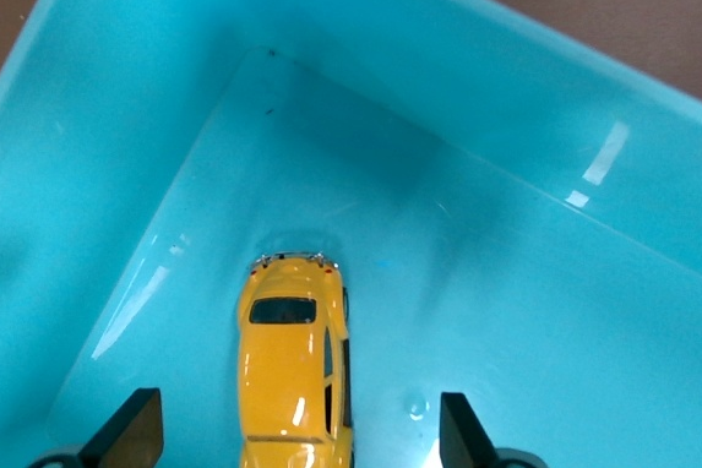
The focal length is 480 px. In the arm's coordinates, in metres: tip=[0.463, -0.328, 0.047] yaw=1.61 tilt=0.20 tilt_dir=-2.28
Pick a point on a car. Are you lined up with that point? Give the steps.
Car: pixel (295, 388)
Going straight down, the gripper lands at: (315, 384)
Offset right in the image ≈ -0.008 m
Offset up in the image ≈ -0.002 m
Image right, in the arm's axes = (cos(yaw), sin(yaw)) = (cos(1.61), sin(1.61)) = (-0.039, 0.999)
Image up, in the arm's axes = (-sin(yaw), cos(yaw)) = (-0.999, -0.039)
Move = offset right × image right + offset up × image up = -0.008 × (-0.039, 0.999) + (-0.002) × (-0.999, -0.039) = (0.002, -0.008) m
New position = tip + move = (0.463, -0.328) + (0.002, -0.008) = (0.465, -0.336) m
Distance to move = √(0.002² + (-0.008)²) = 0.008 m
Lined up (within 0.02 m)? 0.008 < 0.02, so yes
